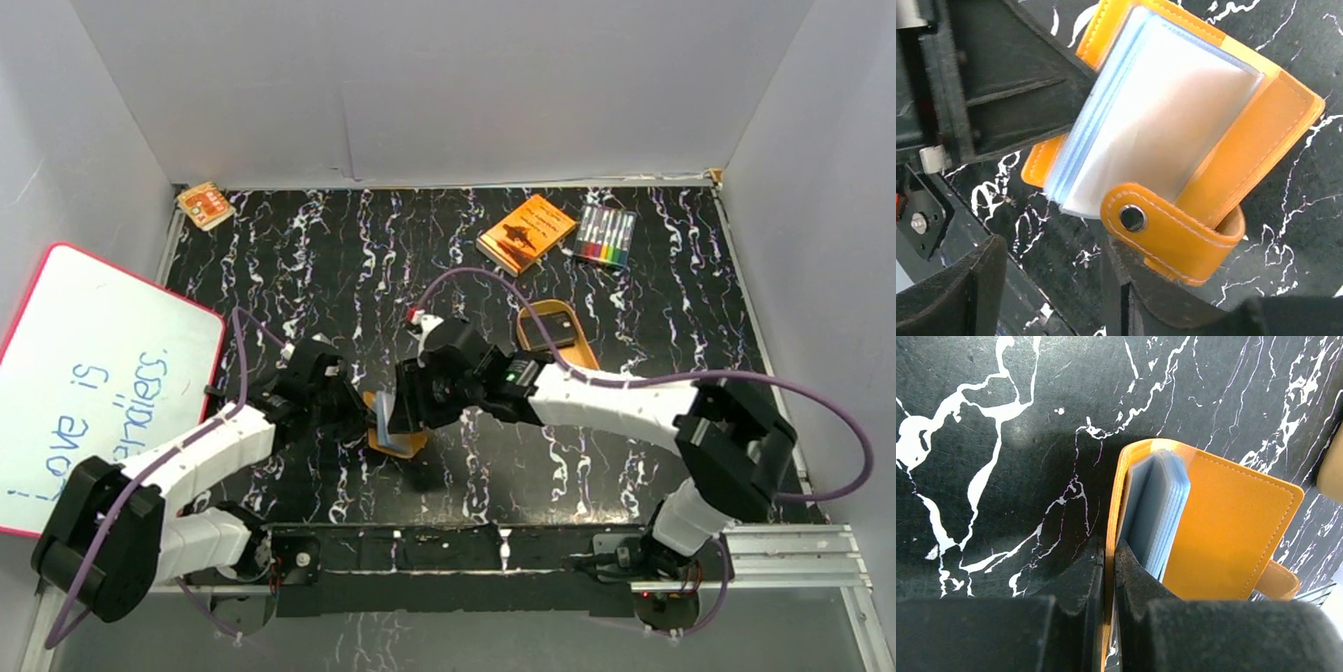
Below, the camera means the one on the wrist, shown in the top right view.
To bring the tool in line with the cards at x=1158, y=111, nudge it right.
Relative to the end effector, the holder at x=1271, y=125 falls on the right.
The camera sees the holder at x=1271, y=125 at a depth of fifteen centimetres.
